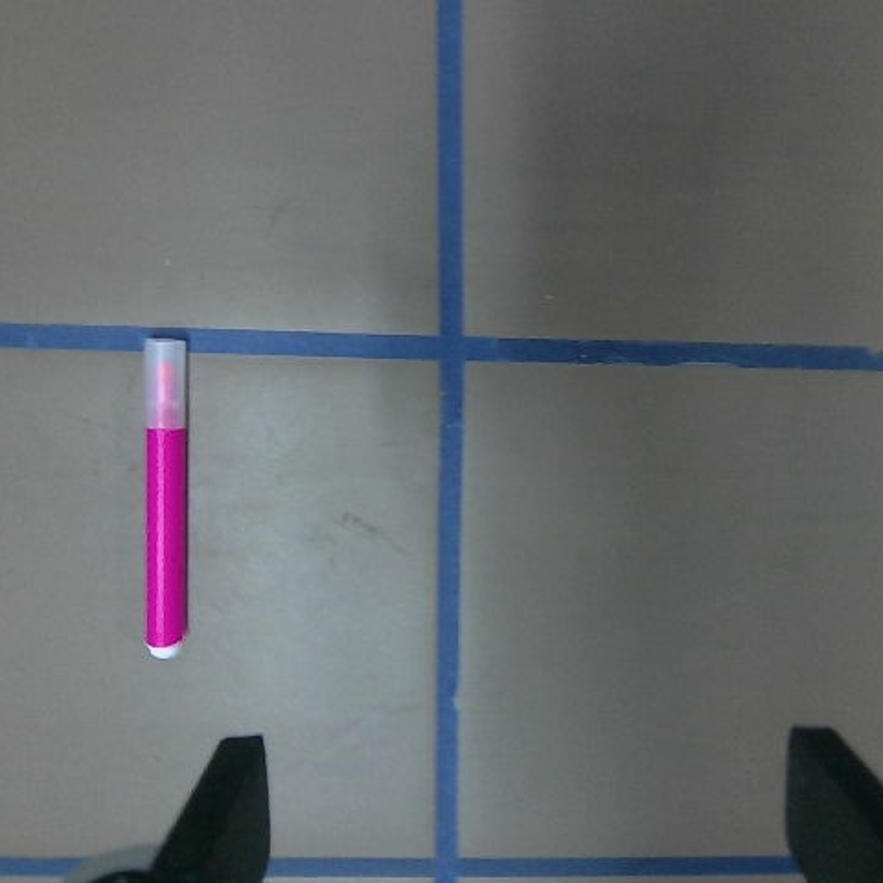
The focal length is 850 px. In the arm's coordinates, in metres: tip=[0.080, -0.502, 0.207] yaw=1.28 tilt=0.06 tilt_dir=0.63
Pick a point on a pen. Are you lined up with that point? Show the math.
Pen: at (166, 523)
Where the gripper would land: (465, 507)
Offset right in the picture ≈ -0.126 m
Offset up in the picture ≈ -0.002 m
Picture right, in the arm's axes = (cos(yaw), sin(yaw)) = (cos(1.28), sin(1.28)) = (0.287, 0.958)
Picture up, in the arm's axes = (-sin(yaw), cos(yaw)) = (-0.958, 0.287)
Move = offset right × picture right + offset up × picture up = -0.126 × (0.287, 0.958) + (-0.002) × (-0.958, 0.287) = (-0.034, -0.121) m
Target = tip + move = (0.080, -0.502) + (-0.034, -0.121) = (0.046, -0.623) m
Distance to move = √((-0.034)² + (-0.121)²) = 0.126 m
Lined up (within 0.02 m)? 0.126 ≥ 0.02, so no
